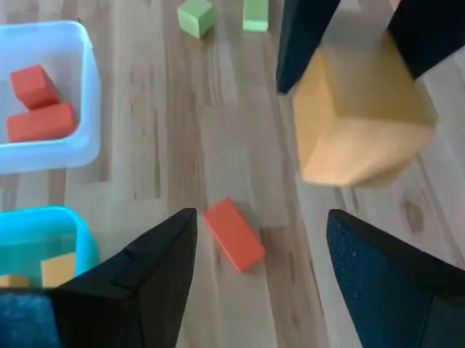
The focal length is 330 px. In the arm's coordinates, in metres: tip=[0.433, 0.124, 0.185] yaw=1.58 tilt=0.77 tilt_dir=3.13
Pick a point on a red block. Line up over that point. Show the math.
Red block: at (236, 235)
Where the gripper would land: (246, 281)
Gap right in the picture: about -0.010 m
Gap up in the picture: about 0.037 m
Picture right, in the arm's axes = (cos(yaw), sin(yaw)) = (cos(1.58), sin(1.58)) = (-0.009, 1.000)
Picture up, in the arm's axes = (-sin(yaw), cos(yaw)) = (-1.000, -0.009)
Move = gap right * picture right + gap up * picture up = -0.010 * (-0.009, 1.000) + 0.037 * (-1.000, -0.009) = (-0.037, -0.010) m
Target = tip + move = (0.433, 0.124) + (-0.037, -0.010) = (0.396, 0.114) m
Distance to move = sqrt((-0.037)^2 + (-0.010)^2) = 0.038 m
Lined up before moving (within 0.02 m)? 0.038 >= 0.02, so no
